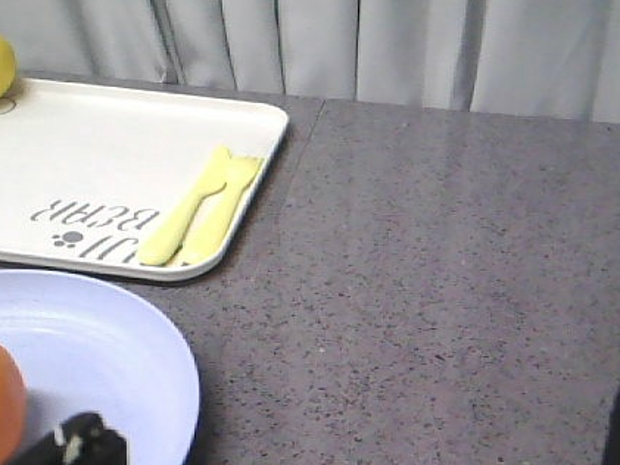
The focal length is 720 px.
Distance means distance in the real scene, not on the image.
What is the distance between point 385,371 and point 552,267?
0.158m

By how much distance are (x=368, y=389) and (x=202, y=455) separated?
93mm

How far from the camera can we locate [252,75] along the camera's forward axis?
2.362ft

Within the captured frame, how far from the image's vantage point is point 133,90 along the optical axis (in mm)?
678

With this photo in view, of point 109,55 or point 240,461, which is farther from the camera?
point 109,55

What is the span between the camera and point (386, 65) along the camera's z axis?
2.242ft

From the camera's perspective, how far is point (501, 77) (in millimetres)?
670

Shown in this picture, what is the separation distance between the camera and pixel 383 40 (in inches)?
26.31

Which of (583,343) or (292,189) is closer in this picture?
(583,343)

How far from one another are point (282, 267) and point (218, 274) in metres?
0.041

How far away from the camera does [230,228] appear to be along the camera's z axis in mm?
490

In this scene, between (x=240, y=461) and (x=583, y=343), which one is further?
(x=583, y=343)

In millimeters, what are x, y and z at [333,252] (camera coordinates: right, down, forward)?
(16, 14, 493)

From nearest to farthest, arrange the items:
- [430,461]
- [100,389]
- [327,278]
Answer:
1. [430,461]
2. [100,389]
3. [327,278]

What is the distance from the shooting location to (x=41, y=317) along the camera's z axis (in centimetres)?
41.3

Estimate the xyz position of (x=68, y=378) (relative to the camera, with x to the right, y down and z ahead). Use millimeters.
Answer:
(-125, 76, 384)

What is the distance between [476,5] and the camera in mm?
647

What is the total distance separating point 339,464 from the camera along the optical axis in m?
0.343

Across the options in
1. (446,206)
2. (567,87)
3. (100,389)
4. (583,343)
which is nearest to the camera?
(100,389)

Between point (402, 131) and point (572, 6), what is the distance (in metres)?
0.179

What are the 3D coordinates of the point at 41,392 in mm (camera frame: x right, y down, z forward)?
(-137, 82, 378)

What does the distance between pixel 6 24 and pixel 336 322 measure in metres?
0.514

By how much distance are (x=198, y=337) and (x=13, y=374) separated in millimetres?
110
